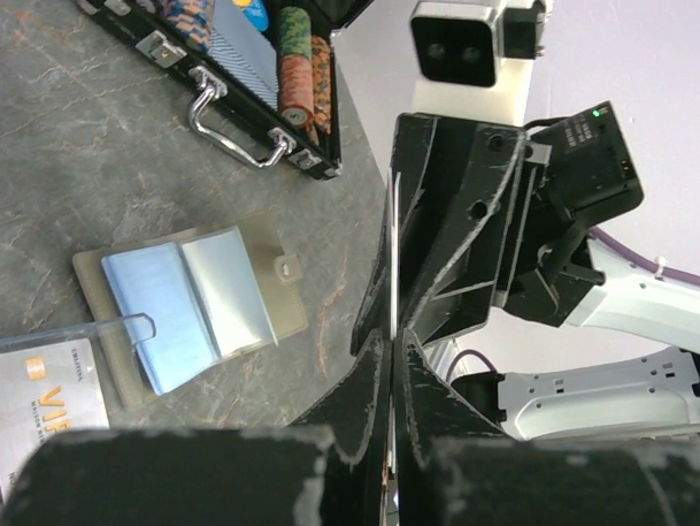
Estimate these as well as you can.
distance camera to the white credit card @ x=41, y=399	26 centimeters.
sideways offset of the white credit card @ x=41, y=399 from fingertips	Left: 19 centimeters.
